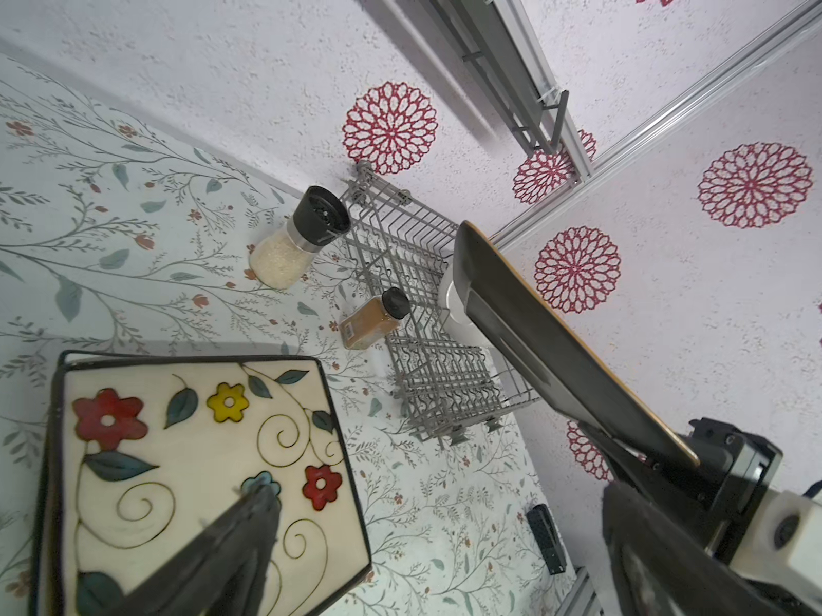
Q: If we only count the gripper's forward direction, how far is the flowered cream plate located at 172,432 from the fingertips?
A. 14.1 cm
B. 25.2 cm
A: A
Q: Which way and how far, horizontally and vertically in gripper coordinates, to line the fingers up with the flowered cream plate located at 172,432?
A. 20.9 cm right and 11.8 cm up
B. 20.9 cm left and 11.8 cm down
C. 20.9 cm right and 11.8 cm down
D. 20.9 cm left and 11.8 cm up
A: B
